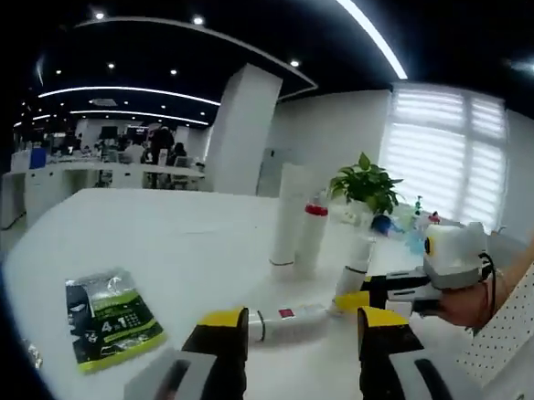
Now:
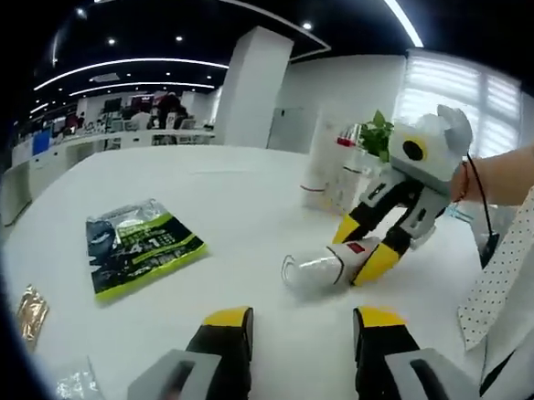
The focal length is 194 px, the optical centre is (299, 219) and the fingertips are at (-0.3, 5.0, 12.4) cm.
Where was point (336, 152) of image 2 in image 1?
[306, 221]
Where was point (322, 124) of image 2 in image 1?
[288, 196]
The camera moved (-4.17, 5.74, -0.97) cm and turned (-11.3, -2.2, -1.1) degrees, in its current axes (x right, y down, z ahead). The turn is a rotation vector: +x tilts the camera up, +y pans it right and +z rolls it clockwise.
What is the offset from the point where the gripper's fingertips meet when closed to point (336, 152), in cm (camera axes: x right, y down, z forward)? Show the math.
Match in image 1: (306, 221)
Lens distortion: too large to triangulate
Depth by eye ≈ 31.2 cm
Right of the camera ≈ 6.3 cm
Down from the camera ≈ -11.5 cm
Offset = (right, down, depth) - fingertips = (6.3, -11.5, 31.2) - (-0.3, 5.0, 12.4) = (6.6, -16.5, 18.8) cm
Would closing now pinch that exact spot? no
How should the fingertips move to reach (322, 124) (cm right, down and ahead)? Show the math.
Match in image 1: (288, 196)
Lens distortion: too large to triangulate
Depth by eye ≈ 27.7 cm
Right of the camera ≈ 3.5 cm
Down from the camera ≈ -14.9 cm
Offset = (right, down, depth) - fingertips = (3.5, -14.9, 27.7) - (-0.3, 5.0, 12.4) = (3.8, -19.9, 15.3) cm
Would closing now pinch that exact spot? no
